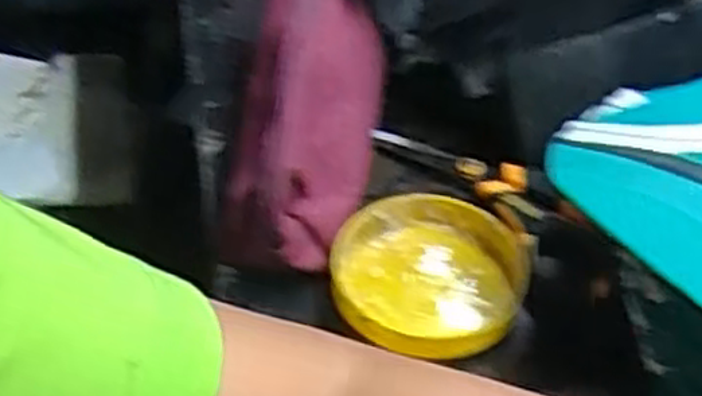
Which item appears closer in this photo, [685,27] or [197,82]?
[685,27]

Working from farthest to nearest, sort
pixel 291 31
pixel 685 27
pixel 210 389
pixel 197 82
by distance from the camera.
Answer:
pixel 197 82, pixel 291 31, pixel 685 27, pixel 210 389

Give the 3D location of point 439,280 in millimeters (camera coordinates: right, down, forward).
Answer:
(45, 42, 486)

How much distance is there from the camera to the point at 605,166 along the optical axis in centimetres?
41.8

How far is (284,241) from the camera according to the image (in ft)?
1.573

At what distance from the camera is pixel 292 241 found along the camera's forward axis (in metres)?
0.487

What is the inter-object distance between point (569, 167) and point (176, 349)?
8.81 inches

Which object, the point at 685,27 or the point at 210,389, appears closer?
the point at 210,389

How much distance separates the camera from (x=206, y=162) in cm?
57.1

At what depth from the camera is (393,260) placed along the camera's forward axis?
50.2 cm

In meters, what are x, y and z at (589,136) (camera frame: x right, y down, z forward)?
(0.111, -0.029, 0.441)

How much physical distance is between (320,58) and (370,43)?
0.034 meters

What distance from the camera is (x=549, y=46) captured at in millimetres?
502

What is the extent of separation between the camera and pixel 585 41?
495 millimetres

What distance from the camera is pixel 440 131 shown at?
0.558 meters

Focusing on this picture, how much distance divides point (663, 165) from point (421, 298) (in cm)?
13.8

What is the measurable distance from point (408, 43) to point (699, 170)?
0.713 feet

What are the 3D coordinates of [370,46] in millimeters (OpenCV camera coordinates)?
(12, -85, 549)

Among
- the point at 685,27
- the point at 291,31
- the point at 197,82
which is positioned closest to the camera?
the point at 685,27

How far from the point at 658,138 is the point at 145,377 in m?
0.276

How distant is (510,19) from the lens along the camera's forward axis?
52.5 cm

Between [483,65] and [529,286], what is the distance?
133 mm
